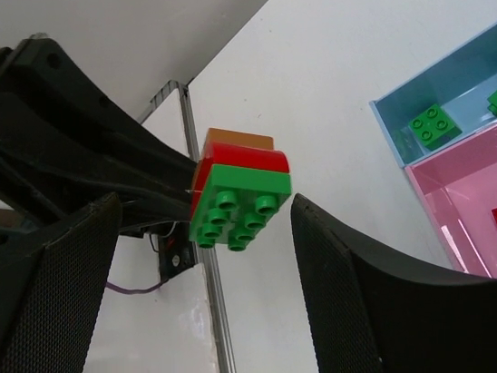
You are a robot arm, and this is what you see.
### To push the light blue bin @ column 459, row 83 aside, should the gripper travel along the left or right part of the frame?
Right

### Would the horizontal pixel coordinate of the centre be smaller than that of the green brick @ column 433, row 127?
Yes

